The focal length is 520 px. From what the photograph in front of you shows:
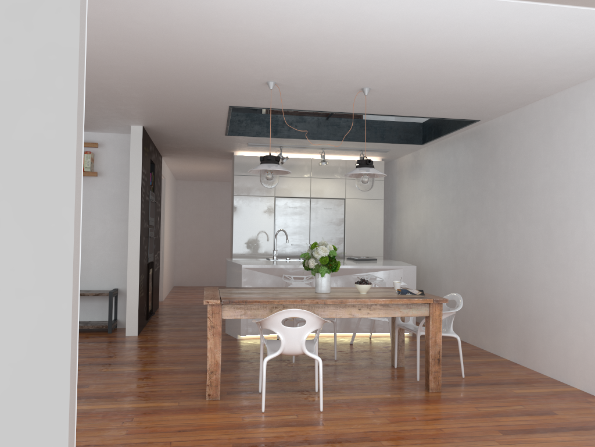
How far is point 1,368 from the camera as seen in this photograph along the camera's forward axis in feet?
5.92

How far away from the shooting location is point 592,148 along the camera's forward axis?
4.10 metres

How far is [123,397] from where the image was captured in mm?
3796

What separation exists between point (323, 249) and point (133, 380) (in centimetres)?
189

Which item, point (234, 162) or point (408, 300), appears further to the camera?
point (234, 162)

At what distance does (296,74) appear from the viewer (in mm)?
4135

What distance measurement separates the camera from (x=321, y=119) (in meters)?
6.88

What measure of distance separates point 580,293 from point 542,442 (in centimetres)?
159

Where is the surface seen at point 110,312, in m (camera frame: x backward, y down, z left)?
(-6.25, 1.07, 2.27)

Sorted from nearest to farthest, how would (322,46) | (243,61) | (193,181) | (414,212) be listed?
(322,46) < (243,61) < (414,212) < (193,181)

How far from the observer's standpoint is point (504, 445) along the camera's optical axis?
3.02 m

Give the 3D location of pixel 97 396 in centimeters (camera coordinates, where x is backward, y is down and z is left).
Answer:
(-381, 128, 148)

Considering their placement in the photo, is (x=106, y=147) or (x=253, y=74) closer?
(x=253, y=74)

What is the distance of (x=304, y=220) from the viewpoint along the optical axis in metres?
8.06

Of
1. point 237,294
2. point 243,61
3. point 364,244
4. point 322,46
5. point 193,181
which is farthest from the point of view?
point 193,181

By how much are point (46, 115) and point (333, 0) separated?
5.60 feet

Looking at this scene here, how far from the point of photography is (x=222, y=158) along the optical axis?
8.70m

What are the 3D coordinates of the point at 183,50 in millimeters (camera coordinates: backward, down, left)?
(-3643, -1222, 807)

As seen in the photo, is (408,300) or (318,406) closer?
(318,406)

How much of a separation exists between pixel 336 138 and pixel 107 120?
2.88 meters

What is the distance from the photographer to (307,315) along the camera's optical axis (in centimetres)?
354

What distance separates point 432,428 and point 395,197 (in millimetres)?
5513

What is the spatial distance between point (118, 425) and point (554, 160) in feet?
13.4
